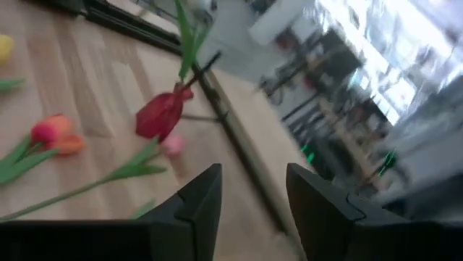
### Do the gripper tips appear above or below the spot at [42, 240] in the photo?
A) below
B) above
B

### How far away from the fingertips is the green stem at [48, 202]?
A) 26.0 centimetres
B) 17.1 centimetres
A

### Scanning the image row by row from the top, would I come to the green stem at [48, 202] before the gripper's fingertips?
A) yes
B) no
B

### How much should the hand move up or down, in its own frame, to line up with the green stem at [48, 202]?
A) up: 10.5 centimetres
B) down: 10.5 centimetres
B

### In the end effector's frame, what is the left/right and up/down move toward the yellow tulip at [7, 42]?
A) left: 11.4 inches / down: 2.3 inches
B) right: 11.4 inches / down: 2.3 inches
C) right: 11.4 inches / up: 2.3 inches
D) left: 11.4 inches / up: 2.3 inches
D

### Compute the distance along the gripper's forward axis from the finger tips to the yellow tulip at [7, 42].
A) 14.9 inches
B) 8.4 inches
B

